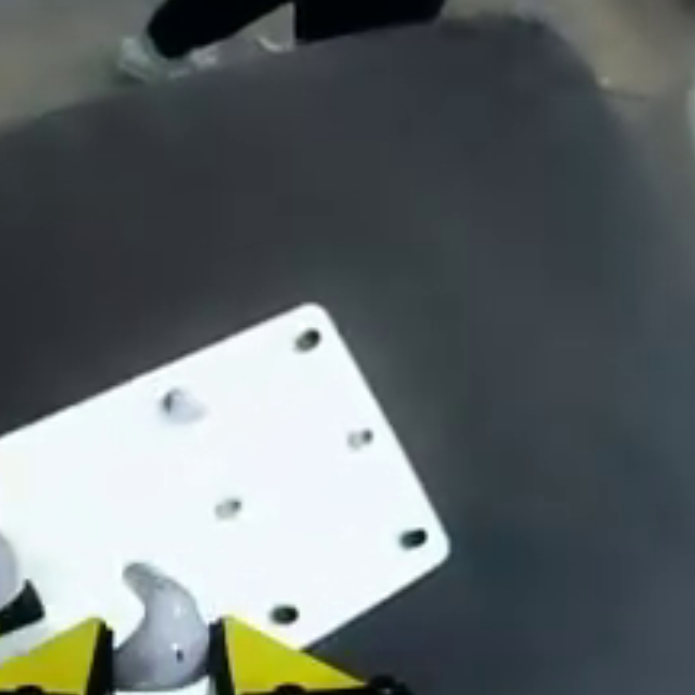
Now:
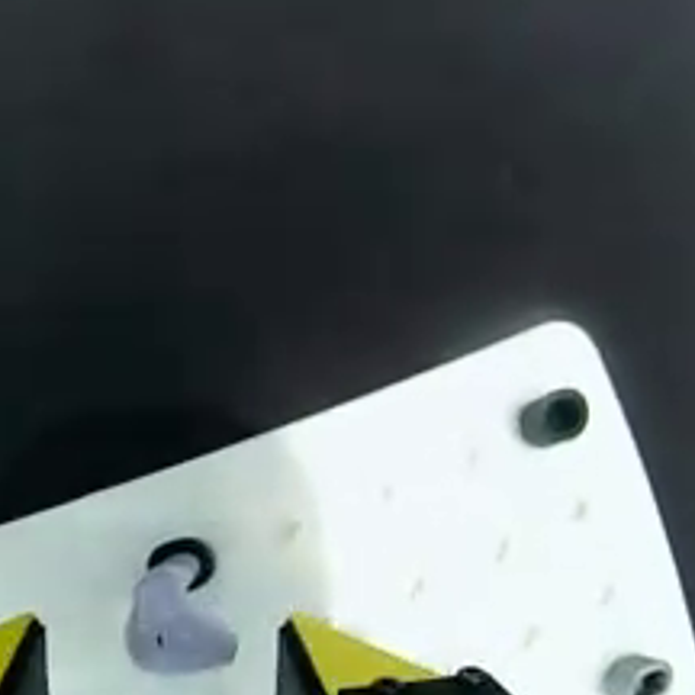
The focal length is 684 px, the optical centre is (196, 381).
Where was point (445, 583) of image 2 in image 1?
[271, 404]
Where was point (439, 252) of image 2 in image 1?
[256, 284]
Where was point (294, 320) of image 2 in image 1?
[201, 313]
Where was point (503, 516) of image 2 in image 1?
[290, 379]
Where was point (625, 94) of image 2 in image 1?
[343, 208]
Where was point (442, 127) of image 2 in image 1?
[257, 231]
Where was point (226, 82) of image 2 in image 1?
[163, 211]
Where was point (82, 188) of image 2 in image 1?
[105, 260]
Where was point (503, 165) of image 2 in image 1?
[283, 247]
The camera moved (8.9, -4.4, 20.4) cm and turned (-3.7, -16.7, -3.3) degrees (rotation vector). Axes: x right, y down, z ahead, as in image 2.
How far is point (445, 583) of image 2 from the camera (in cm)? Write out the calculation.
Same point in image 1: (271, 404)
Lens distortion: too large to triangulate
Estimated depth ≈ 12.0 cm
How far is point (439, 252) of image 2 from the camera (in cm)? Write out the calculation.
Same point in image 1: (256, 284)
Lens distortion: too large to triangulate
Estimated depth ≈ 14.3 cm
